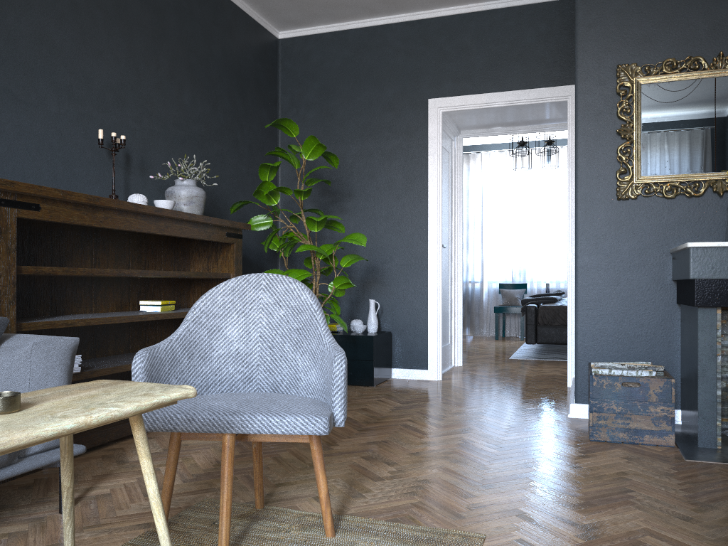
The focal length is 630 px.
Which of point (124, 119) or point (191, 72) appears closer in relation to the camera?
point (124, 119)

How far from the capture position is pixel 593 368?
11.2 ft

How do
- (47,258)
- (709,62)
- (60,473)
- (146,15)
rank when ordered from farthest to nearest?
(146,15) → (709,62) → (47,258) → (60,473)

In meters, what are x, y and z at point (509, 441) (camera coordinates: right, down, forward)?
(0.71, 0.78, 3.10)

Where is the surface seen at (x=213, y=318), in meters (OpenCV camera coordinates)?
(-0.50, 0.12, 2.12)

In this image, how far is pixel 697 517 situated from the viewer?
82.1 inches

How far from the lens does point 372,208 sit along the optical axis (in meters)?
5.29

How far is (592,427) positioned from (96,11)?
3438mm

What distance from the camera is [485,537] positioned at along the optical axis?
1917 mm

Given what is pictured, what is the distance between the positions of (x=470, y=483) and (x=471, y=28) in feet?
12.6

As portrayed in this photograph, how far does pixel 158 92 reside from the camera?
3996mm

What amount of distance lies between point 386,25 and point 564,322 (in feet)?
11.3

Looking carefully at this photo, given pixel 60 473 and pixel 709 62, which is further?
pixel 709 62

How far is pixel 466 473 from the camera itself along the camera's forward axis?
2.58 metres

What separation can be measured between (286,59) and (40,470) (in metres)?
4.09

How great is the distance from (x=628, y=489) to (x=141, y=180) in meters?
3.11

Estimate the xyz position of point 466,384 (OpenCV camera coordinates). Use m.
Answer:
(0.80, 0.78, 4.89)

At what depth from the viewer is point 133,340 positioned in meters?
3.71

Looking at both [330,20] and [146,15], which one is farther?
[330,20]

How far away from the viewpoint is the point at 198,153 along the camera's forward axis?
4.42 metres

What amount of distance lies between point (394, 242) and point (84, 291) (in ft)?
8.50

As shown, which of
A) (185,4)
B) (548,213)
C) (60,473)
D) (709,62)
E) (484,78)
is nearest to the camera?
(60,473)

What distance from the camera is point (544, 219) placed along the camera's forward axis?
9238mm
